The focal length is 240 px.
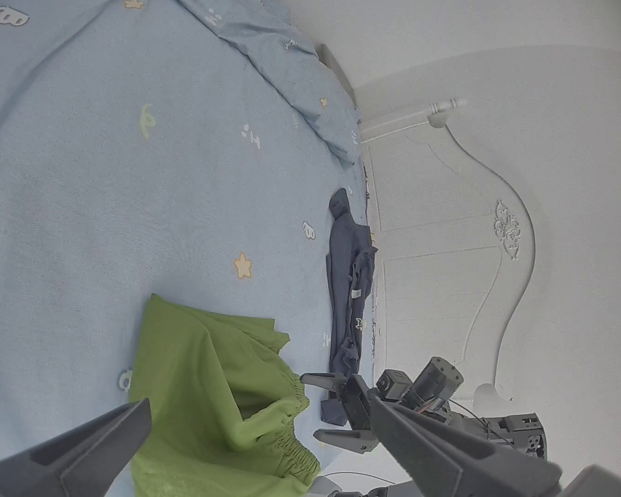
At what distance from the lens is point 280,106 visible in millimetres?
548

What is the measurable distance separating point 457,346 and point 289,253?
74.1cm

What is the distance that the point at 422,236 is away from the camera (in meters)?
0.98

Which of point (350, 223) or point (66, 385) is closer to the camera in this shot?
point (66, 385)

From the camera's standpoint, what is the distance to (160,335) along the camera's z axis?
174 mm

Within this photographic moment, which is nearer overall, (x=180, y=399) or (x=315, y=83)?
(x=180, y=399)

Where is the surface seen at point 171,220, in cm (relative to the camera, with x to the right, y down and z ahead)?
(-15.3, -3.6, 24.1)

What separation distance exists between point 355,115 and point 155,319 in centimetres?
100.3

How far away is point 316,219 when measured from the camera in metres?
0.59

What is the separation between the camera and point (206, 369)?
0.617 feet

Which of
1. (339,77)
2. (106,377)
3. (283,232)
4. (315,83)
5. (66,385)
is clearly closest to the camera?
(66,385)

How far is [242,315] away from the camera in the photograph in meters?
0.31

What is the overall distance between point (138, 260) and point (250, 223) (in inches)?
7.54

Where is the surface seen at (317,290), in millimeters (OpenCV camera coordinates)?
(17, 93, 531)

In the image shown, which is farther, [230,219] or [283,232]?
[283,232]

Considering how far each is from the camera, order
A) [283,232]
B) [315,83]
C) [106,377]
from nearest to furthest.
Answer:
[106,377] < [283,232] < [315,83]

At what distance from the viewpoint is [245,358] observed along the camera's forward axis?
0.26 metres

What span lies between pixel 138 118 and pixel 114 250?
0.535 feet

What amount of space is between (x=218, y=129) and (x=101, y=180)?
21.1 cm

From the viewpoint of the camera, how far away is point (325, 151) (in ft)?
2.47

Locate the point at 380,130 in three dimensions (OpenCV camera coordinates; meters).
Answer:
(0.388, -0.637, 1.263)

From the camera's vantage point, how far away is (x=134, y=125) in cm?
21.5

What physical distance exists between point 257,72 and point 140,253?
50.7cm
